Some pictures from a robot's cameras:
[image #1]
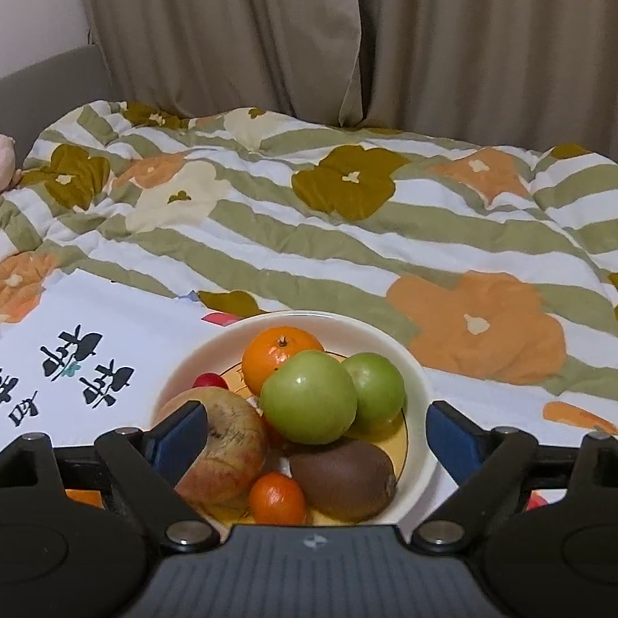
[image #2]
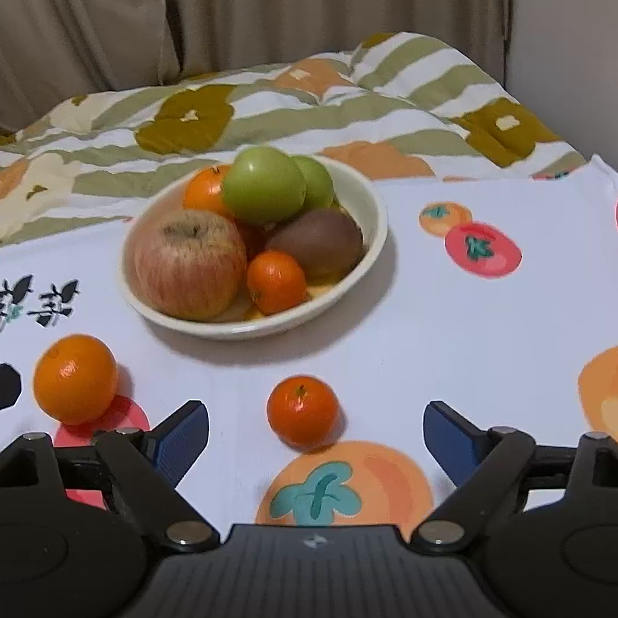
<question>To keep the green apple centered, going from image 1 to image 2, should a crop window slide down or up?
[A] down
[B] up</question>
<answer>[B]</answer>
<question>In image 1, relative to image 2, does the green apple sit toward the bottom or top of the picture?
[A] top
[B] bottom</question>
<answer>[B]</answer>
